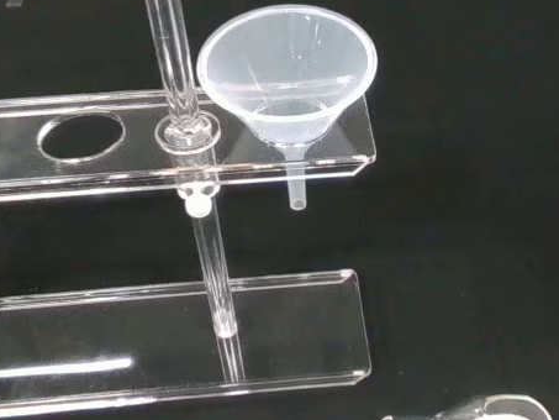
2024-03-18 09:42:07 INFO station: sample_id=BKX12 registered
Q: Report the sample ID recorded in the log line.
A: BKX12
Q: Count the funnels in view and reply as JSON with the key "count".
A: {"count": 1}
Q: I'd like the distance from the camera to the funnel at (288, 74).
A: 40.8cm
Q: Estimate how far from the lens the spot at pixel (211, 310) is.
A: 51.4cm
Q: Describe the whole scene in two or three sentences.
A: A clear plastic rack with an upper and a lower shelf stands against a black background. A translucent funnel sits in the upper shelf with its stem poking out below, next to a clear upright rod. Part of another clear object shows at the bottom right corner.
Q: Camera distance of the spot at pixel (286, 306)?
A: 55.5cm
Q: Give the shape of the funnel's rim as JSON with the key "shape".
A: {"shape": "round"}
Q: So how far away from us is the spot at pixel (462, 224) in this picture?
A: 60.7cm
